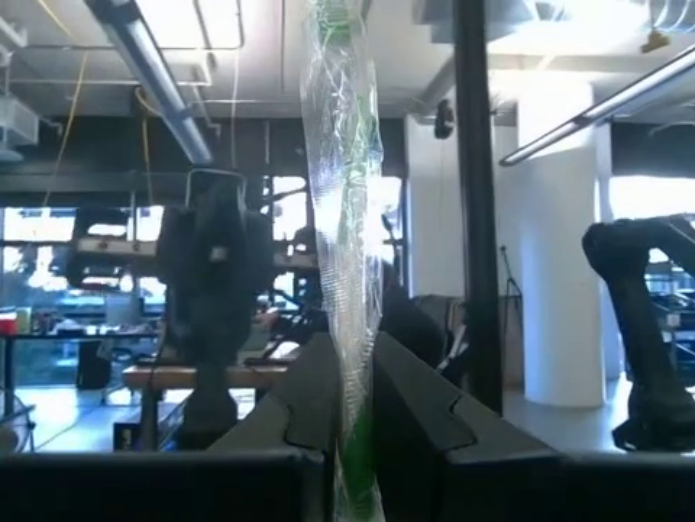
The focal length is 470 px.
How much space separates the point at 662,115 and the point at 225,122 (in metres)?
4.451

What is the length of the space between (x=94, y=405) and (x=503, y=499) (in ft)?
15.383

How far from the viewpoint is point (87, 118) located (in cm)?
445.3

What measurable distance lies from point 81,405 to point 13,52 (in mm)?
2890

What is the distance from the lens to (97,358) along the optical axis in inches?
163.92

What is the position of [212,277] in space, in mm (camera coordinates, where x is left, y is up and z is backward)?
(95, -12, -320)

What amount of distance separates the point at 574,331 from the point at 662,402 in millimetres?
3913

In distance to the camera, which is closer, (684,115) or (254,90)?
(254,90)

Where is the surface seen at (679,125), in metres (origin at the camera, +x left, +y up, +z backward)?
(-3.363, 1.375, -4.997)

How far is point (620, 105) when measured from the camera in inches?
135.83

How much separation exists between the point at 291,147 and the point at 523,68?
2.228m

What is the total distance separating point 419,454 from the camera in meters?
0.070

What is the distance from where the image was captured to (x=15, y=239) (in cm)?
423.6

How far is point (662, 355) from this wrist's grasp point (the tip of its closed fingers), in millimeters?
698

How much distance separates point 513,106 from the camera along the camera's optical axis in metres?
4.500

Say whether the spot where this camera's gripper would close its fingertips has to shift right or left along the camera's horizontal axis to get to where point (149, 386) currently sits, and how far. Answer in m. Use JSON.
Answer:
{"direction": "left", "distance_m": 0.783}

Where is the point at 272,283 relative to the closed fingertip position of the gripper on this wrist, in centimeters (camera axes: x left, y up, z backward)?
(5.8, 0.3, -23.5)

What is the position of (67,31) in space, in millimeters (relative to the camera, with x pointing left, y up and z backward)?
(2093, 1715, -3336)

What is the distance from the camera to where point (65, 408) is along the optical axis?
3.776 m

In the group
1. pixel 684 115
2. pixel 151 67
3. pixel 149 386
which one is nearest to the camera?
pixel 149 386

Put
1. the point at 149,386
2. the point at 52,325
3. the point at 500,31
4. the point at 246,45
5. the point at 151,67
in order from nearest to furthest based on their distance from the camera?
1. the point at 149,386
2. the point at 151,67
3. the point at 500,31
4. the point at 246,45
5. the point at 52,325

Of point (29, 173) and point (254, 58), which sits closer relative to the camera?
point (254, 58)

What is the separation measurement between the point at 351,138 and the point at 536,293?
4602 mm

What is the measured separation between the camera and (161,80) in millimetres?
2738

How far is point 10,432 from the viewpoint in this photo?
9.284ft

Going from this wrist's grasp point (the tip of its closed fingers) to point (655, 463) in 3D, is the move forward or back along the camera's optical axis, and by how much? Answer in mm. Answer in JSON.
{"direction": "back", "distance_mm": 73}

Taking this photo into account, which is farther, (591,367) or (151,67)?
(591,367)
